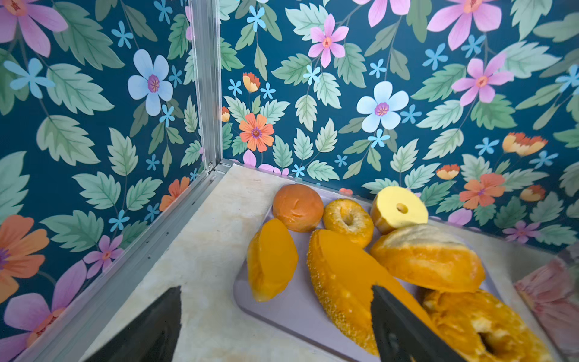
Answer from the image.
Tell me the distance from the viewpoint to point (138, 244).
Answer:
0.342 m
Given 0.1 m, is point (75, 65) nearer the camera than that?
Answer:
No
